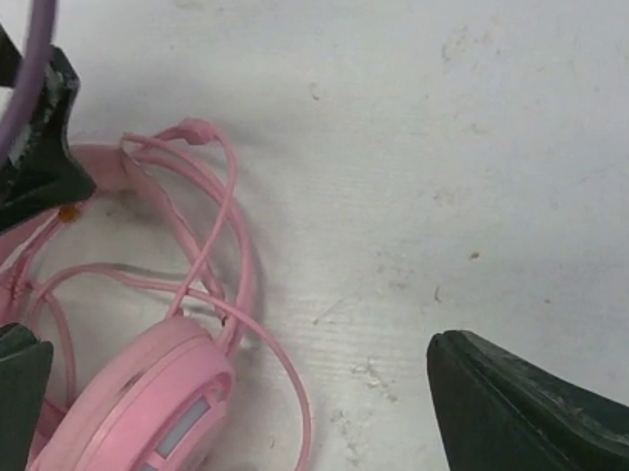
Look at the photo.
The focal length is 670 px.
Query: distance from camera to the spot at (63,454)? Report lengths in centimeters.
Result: About 26.3 centimeters.
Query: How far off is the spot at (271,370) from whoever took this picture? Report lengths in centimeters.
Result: About 36.0 centimeters.
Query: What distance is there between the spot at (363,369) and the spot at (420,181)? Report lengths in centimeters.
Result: About 10.9 centimeters.
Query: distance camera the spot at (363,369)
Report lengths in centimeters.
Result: About 35.4 centimeters.
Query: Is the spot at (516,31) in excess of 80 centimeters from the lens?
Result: Nope.
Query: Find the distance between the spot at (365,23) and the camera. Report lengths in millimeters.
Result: About 414 millimeters.
